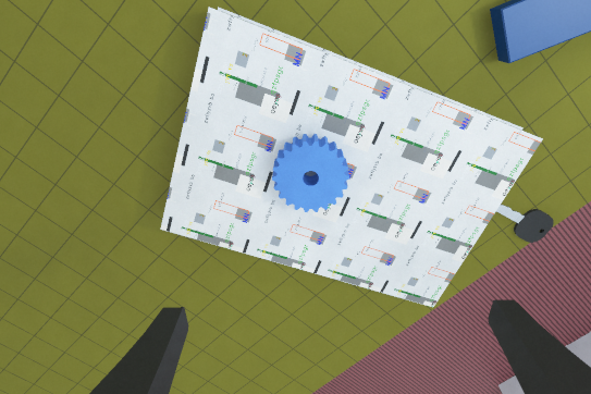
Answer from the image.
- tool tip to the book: 166 millimeters
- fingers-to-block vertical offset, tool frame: up 80 millimeters
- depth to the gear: 260 millimeters
